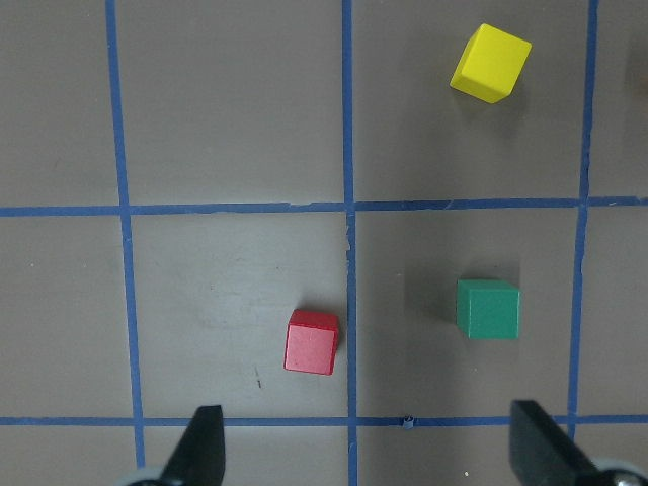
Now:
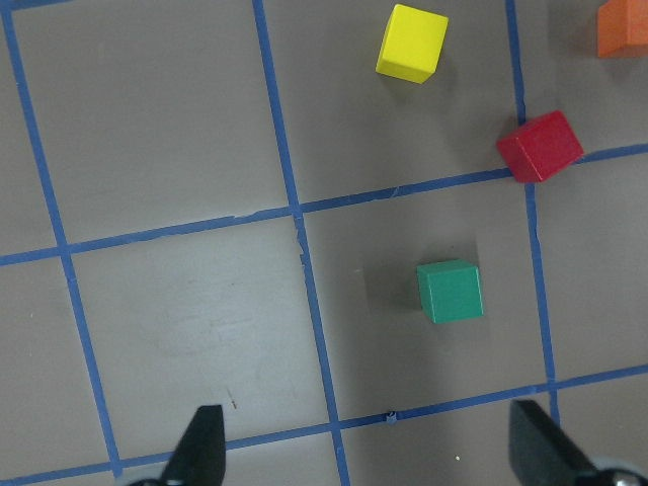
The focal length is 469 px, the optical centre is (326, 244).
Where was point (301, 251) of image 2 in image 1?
[348, 247]
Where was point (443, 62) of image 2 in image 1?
[519, 86]
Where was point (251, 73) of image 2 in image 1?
[329, 69]
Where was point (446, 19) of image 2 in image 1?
[528, 45]
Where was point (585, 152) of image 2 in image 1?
[642, 195]
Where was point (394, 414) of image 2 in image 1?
[411, 420]
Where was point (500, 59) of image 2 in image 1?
[574, 91]
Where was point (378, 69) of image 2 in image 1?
[452, 83]
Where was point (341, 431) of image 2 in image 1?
[357, 428]
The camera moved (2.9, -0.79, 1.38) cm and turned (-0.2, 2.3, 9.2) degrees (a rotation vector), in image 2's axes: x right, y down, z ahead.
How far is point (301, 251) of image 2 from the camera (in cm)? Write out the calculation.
In image 1: (348, 247)
Lens distortion: small
With the camera's turn undone = (348, 247) rotated by (0.2, -2.3, -9.2) degrees = (329, 243)
Parallax in x = 329 − 301 = 28 px
Pixels from centre = 329 − 326 = 3 px
Depth = (focal length × move right − pixels from centre × move ahead) ÷ parallax = (469 × 2.9 − 3 × 1.38) ÷ 28 = (1360.1 − 4.14) ÷ 28 = 1355.96 ÷ 28 = 48.4 cm
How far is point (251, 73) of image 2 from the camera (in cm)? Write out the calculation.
In image 1: (329, 69)
Lens distortion: small
With the camera's turn undone = (329, 69) rotated by (0.2, -2.3, -9.2) degrees = (282, 70)
Parallax in x = 282 − 251 = 31 px
Pixels from centre = 282 − 326 = -44 px
Depth = (focal length × move right − pixels from centre × move ahead) ÷ parallax = (469 × 2.9 − (-44) × 1.38) ÷ 31 = (1360.1 − (-60.72)) ÷ 31 = 1420.82 ÷ 31 = 45.8 cm
